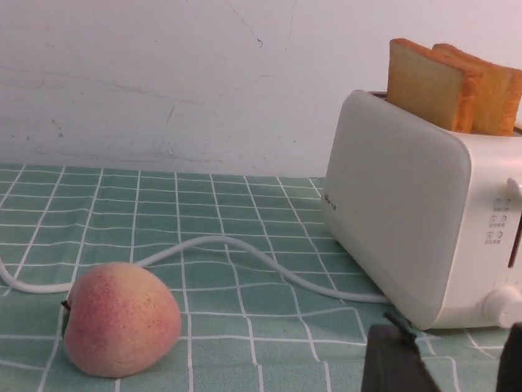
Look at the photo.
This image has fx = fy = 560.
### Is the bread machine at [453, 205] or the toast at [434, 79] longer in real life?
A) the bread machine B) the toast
A

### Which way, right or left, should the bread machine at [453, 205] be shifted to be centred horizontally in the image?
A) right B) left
B

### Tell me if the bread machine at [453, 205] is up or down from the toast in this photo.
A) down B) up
A

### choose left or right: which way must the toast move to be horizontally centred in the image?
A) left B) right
A

